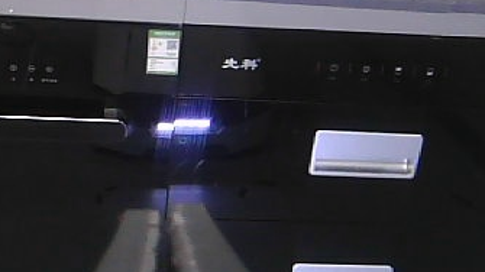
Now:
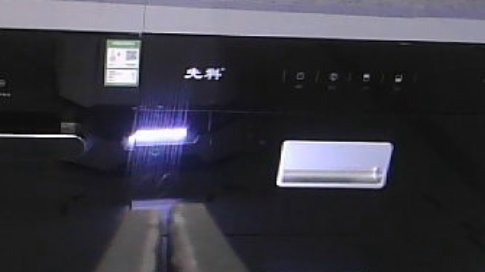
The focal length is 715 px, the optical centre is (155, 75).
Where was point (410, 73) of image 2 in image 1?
[441, 66]
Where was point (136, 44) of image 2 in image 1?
[177, 34]
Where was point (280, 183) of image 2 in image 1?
[312, 171]
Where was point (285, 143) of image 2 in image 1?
[318, 133]
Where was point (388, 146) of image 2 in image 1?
[419, 138]
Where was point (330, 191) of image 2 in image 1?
[361, 181]
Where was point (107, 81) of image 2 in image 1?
[149, 70]
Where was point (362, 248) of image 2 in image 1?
[392, 237]
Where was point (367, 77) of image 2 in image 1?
[398, 70]
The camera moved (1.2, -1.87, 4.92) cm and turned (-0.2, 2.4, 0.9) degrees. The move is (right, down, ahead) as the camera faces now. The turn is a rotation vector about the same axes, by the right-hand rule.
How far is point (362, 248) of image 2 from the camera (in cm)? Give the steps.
Same point in image 1: (392, 237)
Lens distortion: small
Corrected for the turn = (392, 237) rotated by (0.2, -2.4, -0.9) degrees = (361, 229)
Shift in y = 229 - 248 = -19 px
Pixels from centre = 229 - 75 = 154 px
Depth = (focal length × move down - pixels from centre × move ahead) / shift = (715 × (-1.87) - 154 × 4.92) / (-19) = (-1337.05 - 757.68) / (-19) = -2094.73 / (-19) = 110.2 cm
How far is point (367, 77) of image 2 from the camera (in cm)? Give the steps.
Same point in image 1: (398, 70)
Lens distortion: small
Corrected for the turn = (398, 70) rotated by (0.2, -2.4, -0.9) degrees = (365, 64)
Shift in y = 64 - 77 = -13 px
Pixels from centre = 64 - 75 = -11 px
Depth = (focal length × move down - pixels from centre × move ahead) / shift = (715 × (-1.87) - (-11) × 4.92) / (-13) = (-1337.05 - (-54.12)) / (-13) = -1282.93 / (-13) = 98.7 cm
